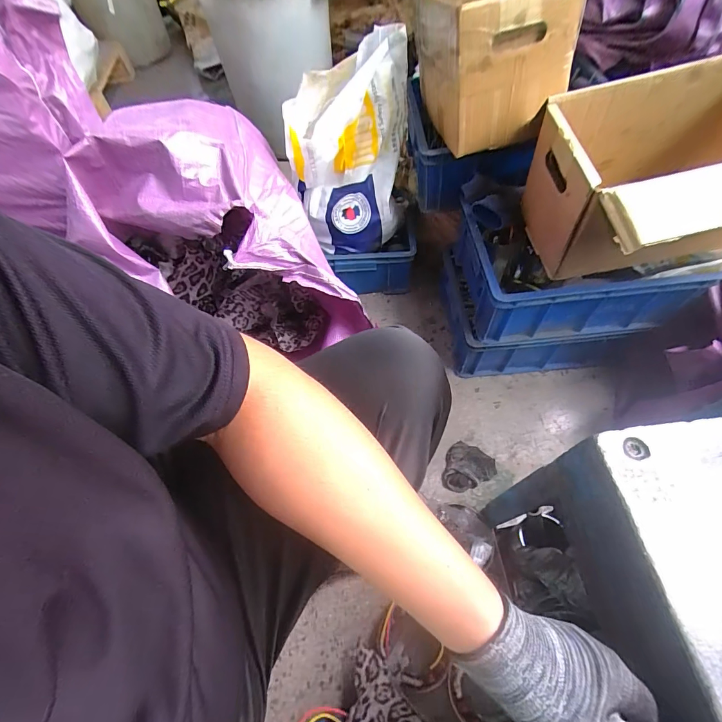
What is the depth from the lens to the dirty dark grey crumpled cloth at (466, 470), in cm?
75.4
